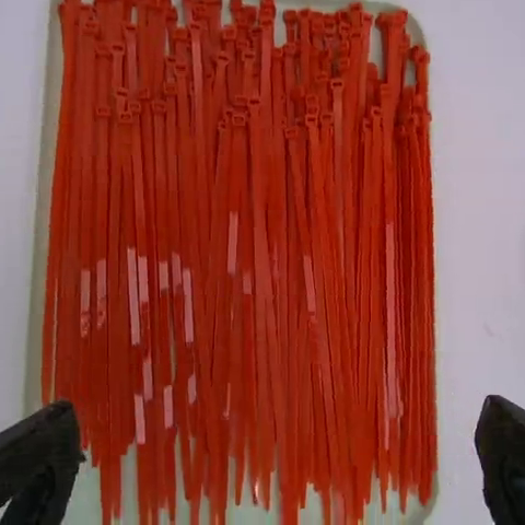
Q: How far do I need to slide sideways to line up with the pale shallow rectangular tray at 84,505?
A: 4.6 in left
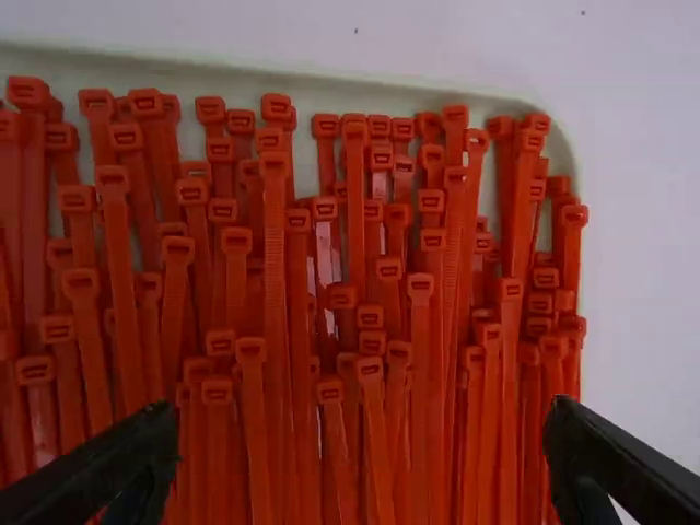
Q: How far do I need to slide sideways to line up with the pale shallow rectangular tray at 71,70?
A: 3.5 in left
